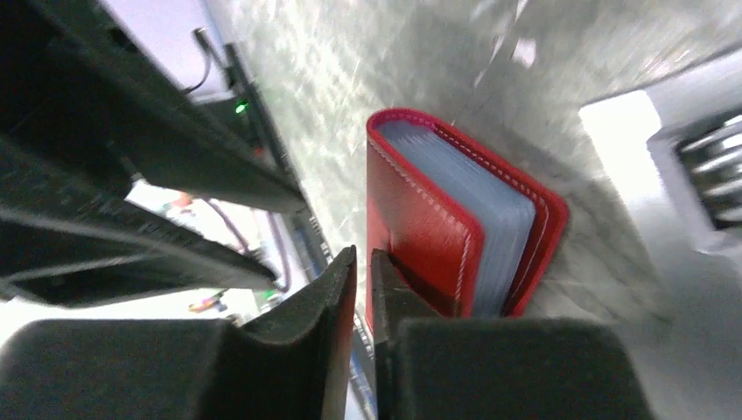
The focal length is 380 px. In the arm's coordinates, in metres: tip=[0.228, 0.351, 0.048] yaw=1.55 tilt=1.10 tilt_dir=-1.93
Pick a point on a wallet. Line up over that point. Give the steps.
Wallet: at (467, 222)
Going straight down, the gripper lands at: (437, 230)
Gap right in the picture ≈ 0.047 m
Gap up in the picture ≈ 0.043 m
Picture right, in the arm's axes = (cos(yaw), sin(yaw)) = (cos(1.55), sin(1.55)) = (0.021, 1.000)
Picture up, in the arm's axes = (-sin(yaw), cos(yaw)) = (-1.000, 0.021)
Move = gap right × picture right + gap up × picture up = 0.047 × (0.021, 1.000) + 0.043 × (-1.000, 0.021) = (-0.042, 0.048) m
Goal = tip + move = (0.228, 0.351) + (-0.042, 0.048) = (0.186, 0.399) m
Length of the move = √((-0.042)² + 0.048²) = 0.064 m
Lined up already (within 0.02 m)? 0.064 ≥ 0.02, so no
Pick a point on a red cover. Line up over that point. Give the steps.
Red cover: at (423, 227)
Going straight down, the gripper lands at: (437, 230)
Gap right in the picture ≈ 0.030 m, after correcting for the viewing angle (in raw pixels, the point is left of the landing spot)
Gap up in the picture ≈ 0.032 m
Picture right, in the arm's axes = (cos(yaw), sin(yaw)) = (cos(1.55), sin(1.55)) = (0.021, 1.000)
Picture up, in the arm's axes = (-sin(yaw), cos(yaw)) = (-1.000, 0.021)
Move = gap right × picture right + gap up × picture up = 0.030 × (0.021, 1.000) + 0.032 × (-1.000, 0.021) = (-0.031, 0.031) m
Goal = tip + move = (0.228, 0.351) + (-0.031, 0.031) = (0.197, 0.382) m
Length of the move = √((-0.031)² + 0.031²) = 0.044 m
Lined up already (within 0.02 m)? 0.044 ≥ 0.02, so no
